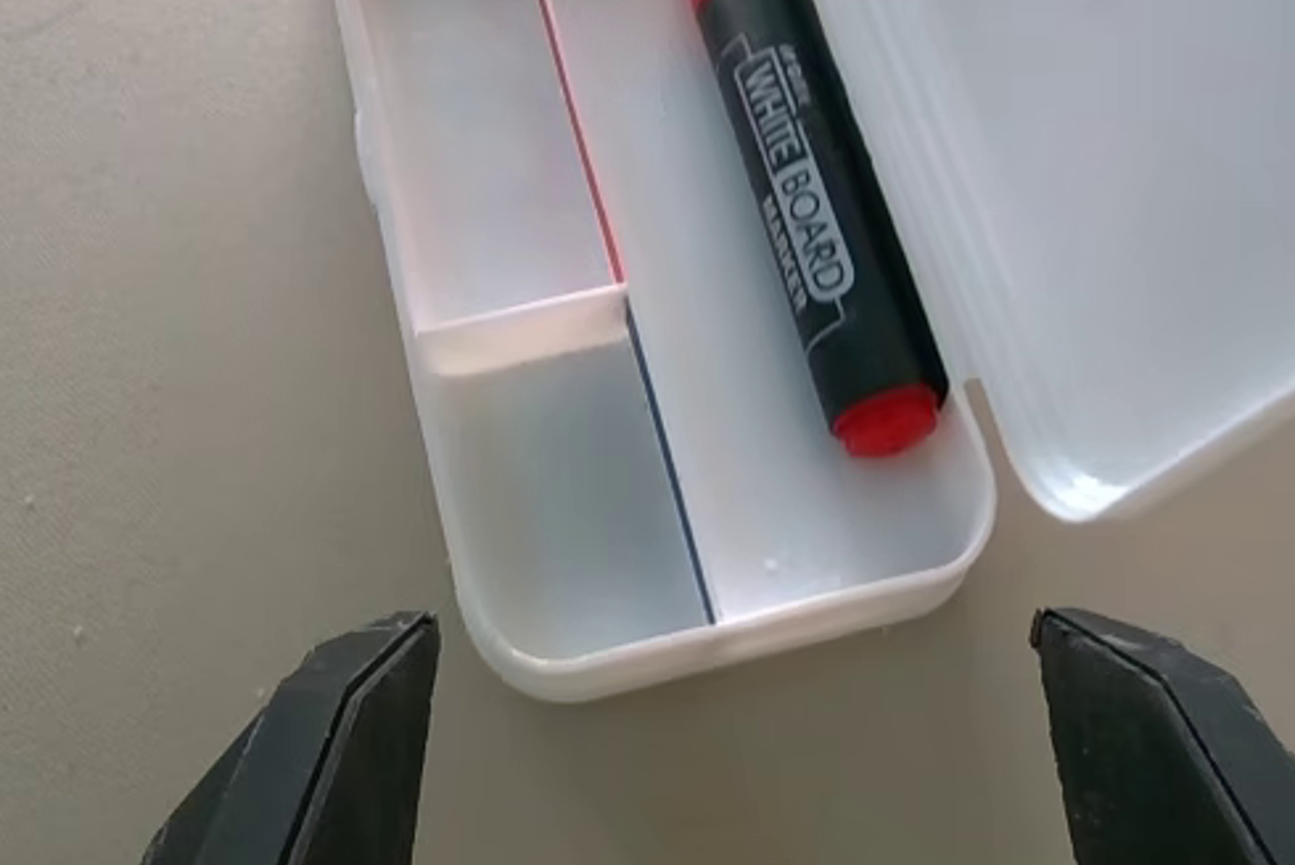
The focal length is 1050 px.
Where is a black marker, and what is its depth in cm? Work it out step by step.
Pixel: (878, 403)
Edges: (762, 214), (852, 182)
Size in the image = √((852 − 762)² + (214 − 182)²) = 96 px
Real size ≈ 1.6 cm
Distance from the camera = focal length × real size / size in the image = 1050 × 1.6 / 96 = 17.5 cm
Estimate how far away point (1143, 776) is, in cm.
9.6
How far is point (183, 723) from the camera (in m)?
0.172
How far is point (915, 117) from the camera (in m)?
0.177
